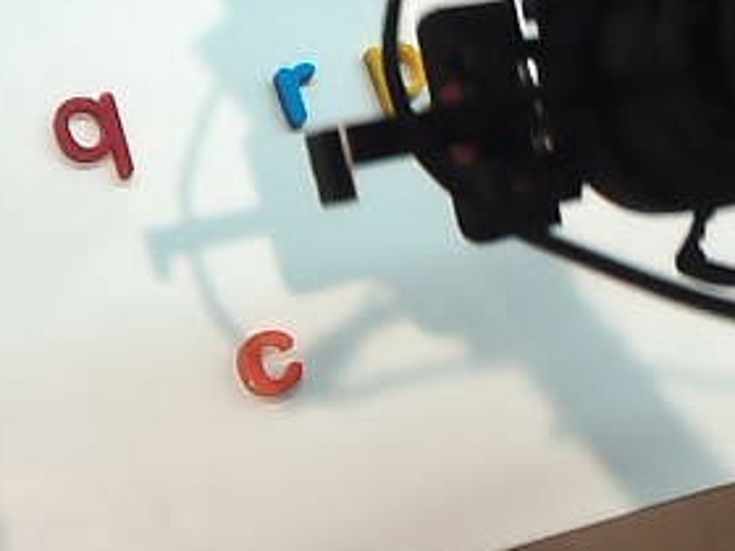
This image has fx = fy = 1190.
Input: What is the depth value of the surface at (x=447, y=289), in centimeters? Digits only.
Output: 47.4
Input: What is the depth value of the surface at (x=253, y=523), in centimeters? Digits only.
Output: 43.2
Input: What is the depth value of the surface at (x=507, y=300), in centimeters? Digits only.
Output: 48.2
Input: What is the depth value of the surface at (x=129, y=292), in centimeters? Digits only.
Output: 43.6
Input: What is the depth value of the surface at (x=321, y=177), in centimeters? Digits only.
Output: 26.0
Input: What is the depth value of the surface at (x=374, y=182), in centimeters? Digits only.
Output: 47.5
